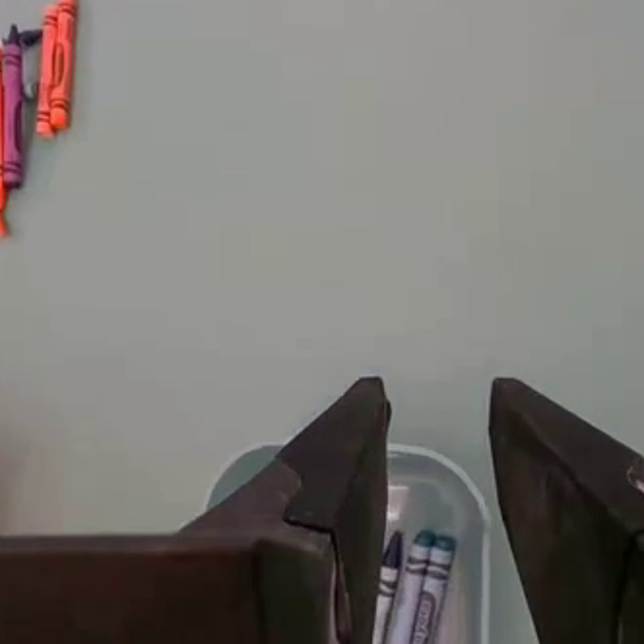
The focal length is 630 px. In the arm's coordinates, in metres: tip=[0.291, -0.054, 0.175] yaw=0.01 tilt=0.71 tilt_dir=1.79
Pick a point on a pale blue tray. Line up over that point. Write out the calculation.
Pale blue tray: at (435, 520)
Where the gripper would land: (475, 476)
Offset right in the image ≈ -0.017 m
Offset up in the image ≈ -0.018 m
Image right, in the arm's axes = (cos(yaw), sin(yaw)) = (cos(0.01), sin(0.01)) = (1.000, 0.010)
Image up, in the arm's axes = (-sin(yaw), cos(yaw)) = (-0.010, 1.000)
Move = offset right × image right + offset up × image up = -0.017 × (1.000, 0.010) + (-0.018) × (-0.010, 1.000) = (-0.017, -0.018) m
Target = tip + move = (0.291, -0.054) + (-0.017, -0.018) = (0.274, -0.072) m
Length of the move = √((-0.017)² + (-0.018)²) = 0.025 m
Lined up before moving (within 0.02 m)? 0.025 ≥ 0.02, so no
